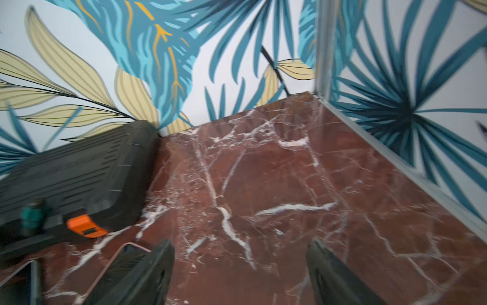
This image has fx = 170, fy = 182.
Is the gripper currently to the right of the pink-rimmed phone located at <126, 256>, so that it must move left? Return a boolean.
true
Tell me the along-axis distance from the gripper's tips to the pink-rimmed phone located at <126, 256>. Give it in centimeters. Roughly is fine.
Around 12cm to go.
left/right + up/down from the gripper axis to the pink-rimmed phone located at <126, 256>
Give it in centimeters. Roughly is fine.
The gripper should go 19cm to the left and 19cm down.
